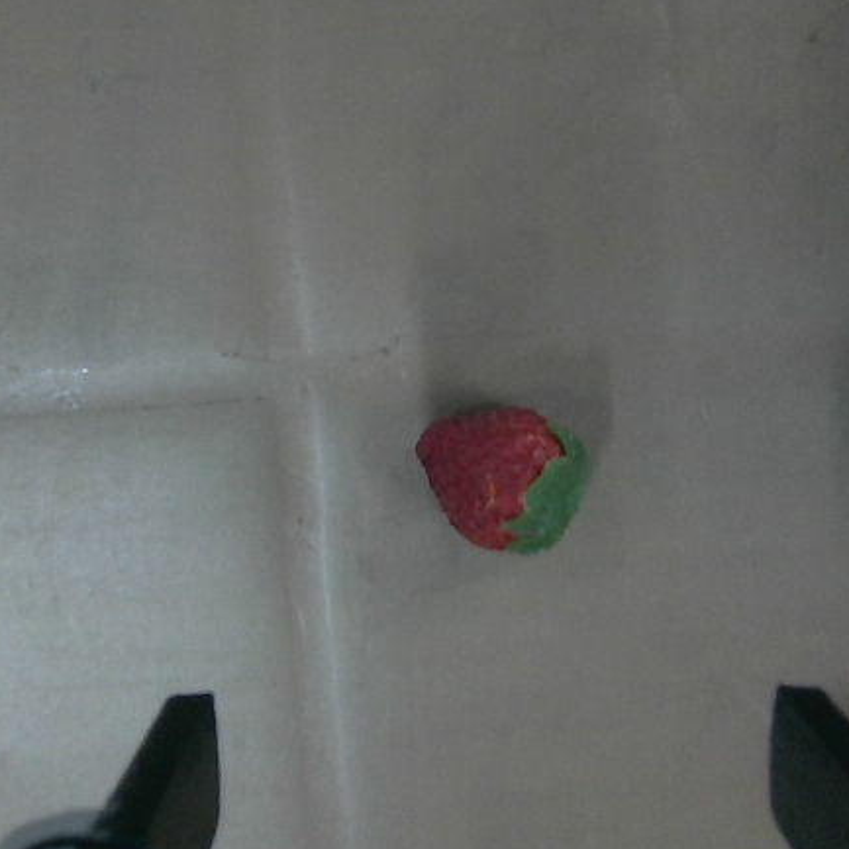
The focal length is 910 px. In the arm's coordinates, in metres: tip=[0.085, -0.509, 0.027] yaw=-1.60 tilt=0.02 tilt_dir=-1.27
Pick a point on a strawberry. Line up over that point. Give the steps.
Strawberry: pixel (506, 473)
Where the gripper would land: (476, 641)
Gap right in the image ≈ 0.006 m
Gap up in the image ≈ 0.038 m
Image right, in the arm's axes = (cos(yaw), sin(yaw)) = (cos(-1.60), sin(-1.60)) = (-0.029, -1.000)
Image up, in the arm's axes = (-sin(yaw), cos(yaw)) = (1.000, -0.029)
Move = gap right · image right + gap up · image up = 0.006 · (-0.029, -1.000) + 0.038 · (1.000, -0.029) = (0.038, -0.007) m
Goal = tip + move = (0.085, -0.509) + (0.038, -0.007) = (0.123, -0.516) m
Distance to move = √(0.038² + (-0.007)²) = 0.039 m
Lined up to begin with (within 0.02 m)? 0.039 ≥ 0.02, so no
